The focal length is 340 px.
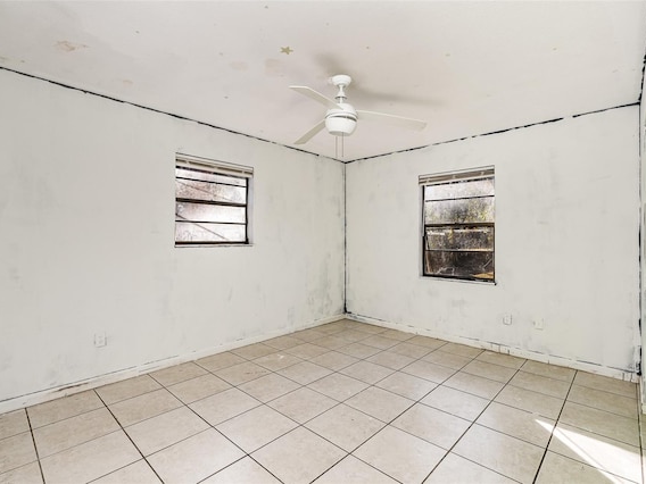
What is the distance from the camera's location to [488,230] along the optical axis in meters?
4.15

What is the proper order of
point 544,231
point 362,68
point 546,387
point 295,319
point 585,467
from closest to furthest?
point 585,467
point 362,68
point 546,387
point 544,231
point 295,319

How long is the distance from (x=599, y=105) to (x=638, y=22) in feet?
4.57

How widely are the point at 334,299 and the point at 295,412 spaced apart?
113 inches

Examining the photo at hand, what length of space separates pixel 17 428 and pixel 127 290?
122cm

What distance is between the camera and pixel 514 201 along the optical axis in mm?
3795

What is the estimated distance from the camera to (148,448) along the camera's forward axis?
83.0 inches

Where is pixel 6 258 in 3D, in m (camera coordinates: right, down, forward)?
(-2.40, 0.12, 2.57)

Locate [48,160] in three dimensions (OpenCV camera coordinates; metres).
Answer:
(-2.23, -0.66, 2.76)

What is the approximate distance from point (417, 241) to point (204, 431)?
11.2 feet

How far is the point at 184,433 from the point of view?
2270 millimetres

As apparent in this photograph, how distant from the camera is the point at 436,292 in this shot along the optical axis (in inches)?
175

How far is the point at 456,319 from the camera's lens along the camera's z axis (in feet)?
13.9

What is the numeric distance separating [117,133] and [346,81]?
7.06 feet

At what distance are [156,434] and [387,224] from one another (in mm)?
3723

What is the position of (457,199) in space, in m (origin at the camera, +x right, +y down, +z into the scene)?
(1.77, -0.56, 4.45)

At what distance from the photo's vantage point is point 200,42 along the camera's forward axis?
2201 mm

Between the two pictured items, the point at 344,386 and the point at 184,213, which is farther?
the point at 184,213

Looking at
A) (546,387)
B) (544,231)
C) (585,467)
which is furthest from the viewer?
(544,231)

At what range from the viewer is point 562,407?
2629 millimetres

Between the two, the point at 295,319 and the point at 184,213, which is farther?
the point at 295,319

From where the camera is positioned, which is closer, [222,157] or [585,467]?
[585,467]

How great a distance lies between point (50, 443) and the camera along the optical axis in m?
2.17
